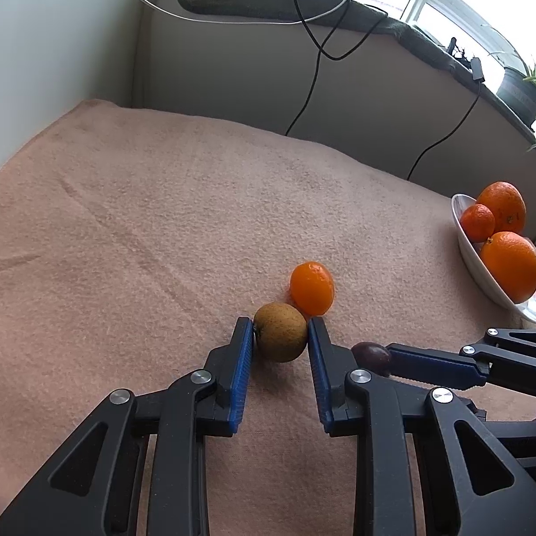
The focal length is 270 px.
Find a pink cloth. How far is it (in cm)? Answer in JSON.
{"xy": [153, 209], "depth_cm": 15.6}
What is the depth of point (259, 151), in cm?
23.1
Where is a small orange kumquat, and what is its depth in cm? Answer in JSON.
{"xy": [313, 289], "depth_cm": 13.7}
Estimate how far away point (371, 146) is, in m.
0.42
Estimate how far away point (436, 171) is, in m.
0.45
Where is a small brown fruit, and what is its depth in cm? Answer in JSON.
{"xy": [280, 337], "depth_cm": 11.2}
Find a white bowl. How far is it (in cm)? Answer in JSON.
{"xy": [469, 249], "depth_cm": 20.0}
